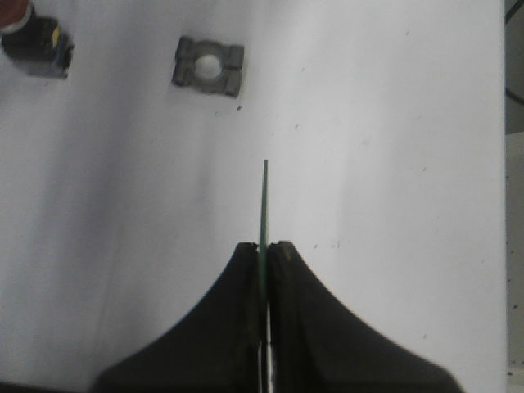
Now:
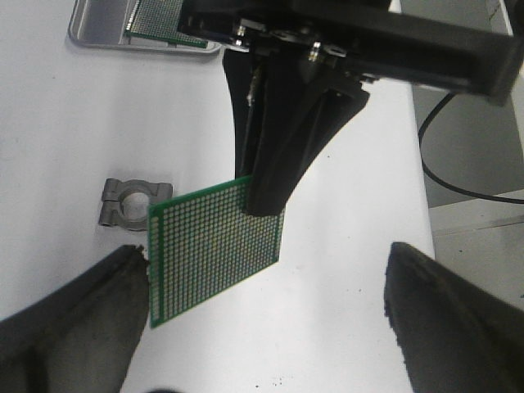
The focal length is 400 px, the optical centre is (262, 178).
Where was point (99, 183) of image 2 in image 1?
[172, 42]
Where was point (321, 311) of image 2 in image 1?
[383, 184]
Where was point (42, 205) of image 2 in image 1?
[116, 59]
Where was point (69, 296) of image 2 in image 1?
on the gripper
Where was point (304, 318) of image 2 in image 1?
[367, 189]
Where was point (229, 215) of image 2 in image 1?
moved
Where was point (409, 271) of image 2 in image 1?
on the gripper
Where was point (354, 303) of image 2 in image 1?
[418, 180]
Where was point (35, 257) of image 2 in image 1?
[111, 107]
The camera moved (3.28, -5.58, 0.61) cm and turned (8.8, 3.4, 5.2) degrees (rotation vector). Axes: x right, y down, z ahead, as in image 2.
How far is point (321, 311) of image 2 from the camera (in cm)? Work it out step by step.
Match in image 1: (383, 184)
Lens distortion: small
Without the rotation = (383, 184) rotated by (-8.8, -3.4, -5.2) degrees = (362, 235)
Disparity in y = 235 - 311 = -76 px
Pixels from centre = 235 - 178 = 57 px
Depth = (focal length * move down - pixels from centre * move ahead) / disparity = (400 * (-5.58) - 57 * 0.61) / (-76) = (-2232 - 34.77) / (-76) = -2266.77 / (-76) = 29.8 cm
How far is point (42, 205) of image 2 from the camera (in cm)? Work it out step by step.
Match in image 1: (116, 59)
Lens distortion: small
Without the rotation = (116, 59) rotated by (-8.8, -3.4, -5.2) degrees = (86, 136)
Disparity in y = 136 - 205 = -69 px
Pixels from centre = 136 - 178 = -42 px
Depth = (focal length * move down - pixels from centre * move ahead) / disparity = (400 * (-5.58) - (-42) * 0.61) / (-69) = (-2232 - (-25.62)) / (-69) = -2206.38 / (-69) = 32.0 cm
